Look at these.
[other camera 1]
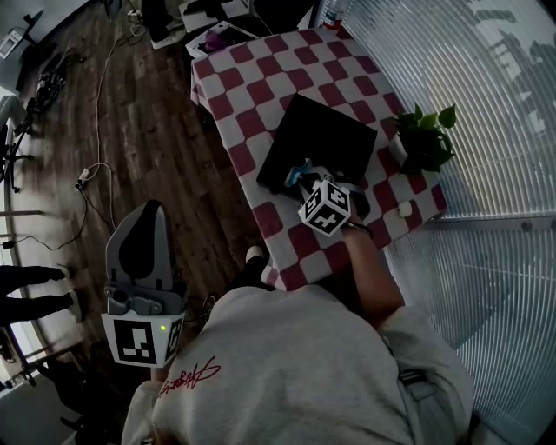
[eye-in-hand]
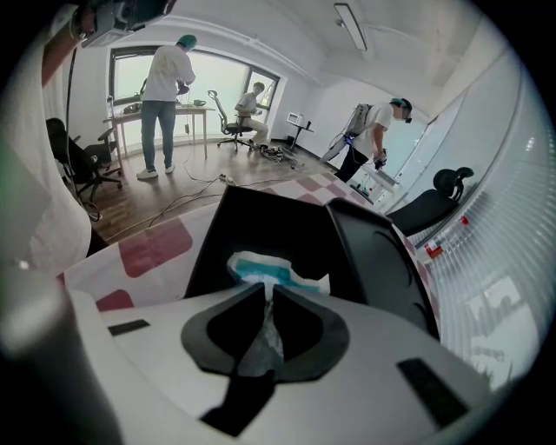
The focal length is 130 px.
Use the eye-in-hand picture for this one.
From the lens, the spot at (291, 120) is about 2.88 metres away.
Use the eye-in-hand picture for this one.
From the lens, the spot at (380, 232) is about 0.16 metres away.
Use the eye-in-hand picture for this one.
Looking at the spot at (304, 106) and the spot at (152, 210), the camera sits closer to the spot at (152, 210).
